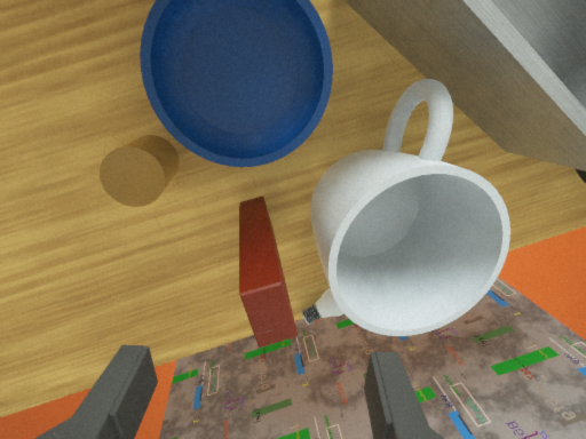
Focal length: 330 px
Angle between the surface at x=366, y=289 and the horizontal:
85°
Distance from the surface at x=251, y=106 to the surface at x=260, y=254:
9.2 centimetres
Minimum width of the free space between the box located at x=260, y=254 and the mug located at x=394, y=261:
2.0 centimetres
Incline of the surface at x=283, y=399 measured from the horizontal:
90°
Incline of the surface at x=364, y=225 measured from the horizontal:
0°
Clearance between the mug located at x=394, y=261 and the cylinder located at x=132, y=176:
8.0 centimetres
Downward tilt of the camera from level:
67°
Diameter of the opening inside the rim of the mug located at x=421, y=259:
8.4 centimetres
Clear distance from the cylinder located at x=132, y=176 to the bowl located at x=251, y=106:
0.9 centimetres
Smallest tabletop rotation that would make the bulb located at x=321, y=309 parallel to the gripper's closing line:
29°
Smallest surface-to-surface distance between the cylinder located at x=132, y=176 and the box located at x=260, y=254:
4.2 centimetres
